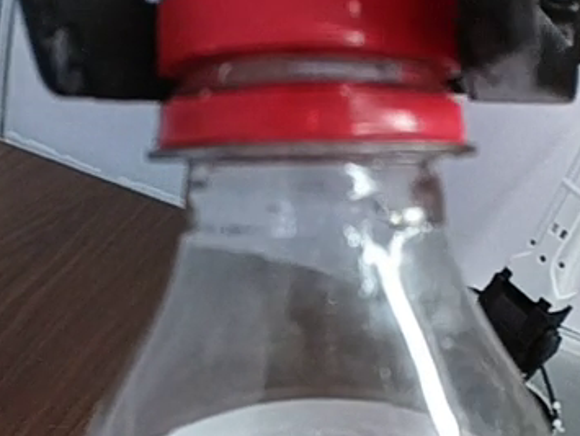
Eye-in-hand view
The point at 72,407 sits 0.40 m from the camera.
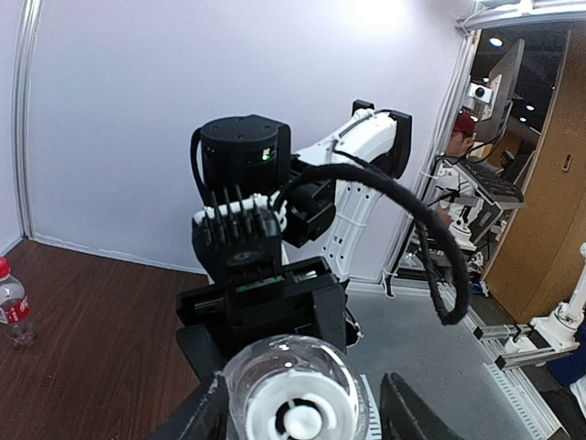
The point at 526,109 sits 3.46 m from the camera.
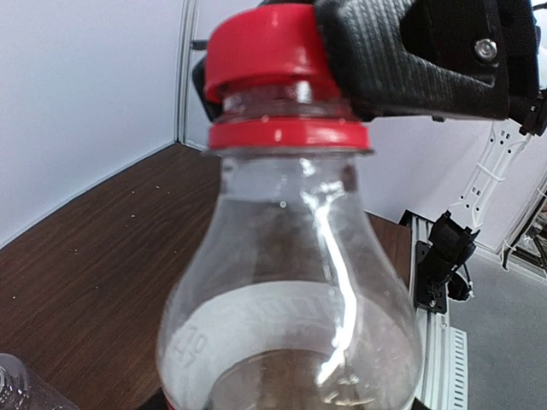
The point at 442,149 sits 0.60 m from the camera.
